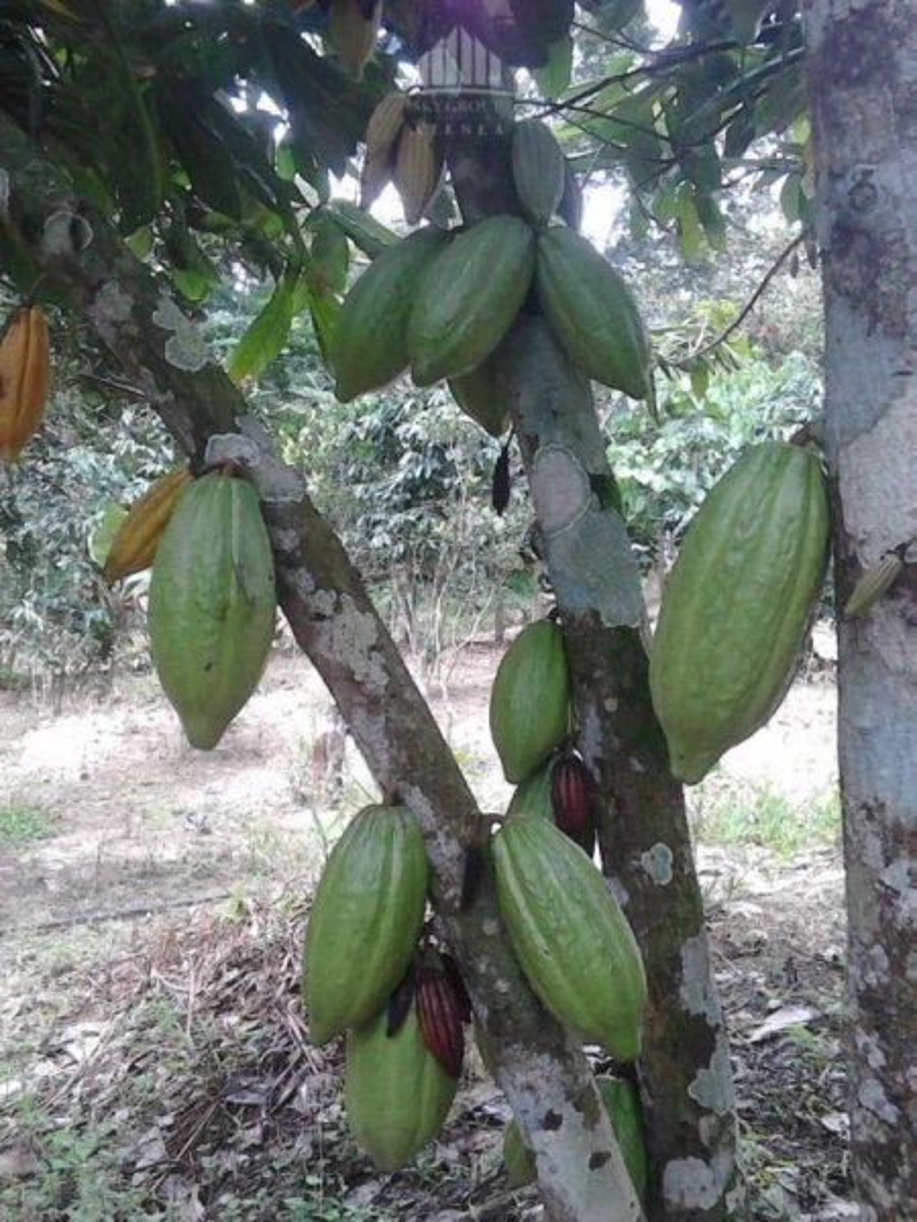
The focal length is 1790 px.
The estimated distance from the yellow cacao pod @ column 145, row 526 to the ripe cacao pod @ column 740, row 605 is 0.5 metres.
From where the picture was taken, the ripe cacao pod @ column 740, row 605 is about 1.2 metres away.
The distance between the lens and the yellow cacao pod @ column 145, row 526 is 1.4 metres.
Tip to tip, the ripe cacao pod @ column 740, row 605 measures about 0.2 metres.
